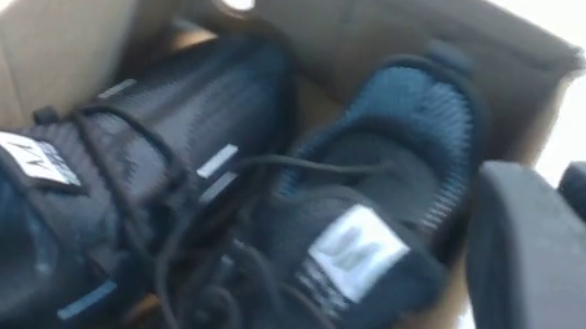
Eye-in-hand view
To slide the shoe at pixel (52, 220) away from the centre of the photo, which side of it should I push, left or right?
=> Right.
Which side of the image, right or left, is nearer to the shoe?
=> Left.
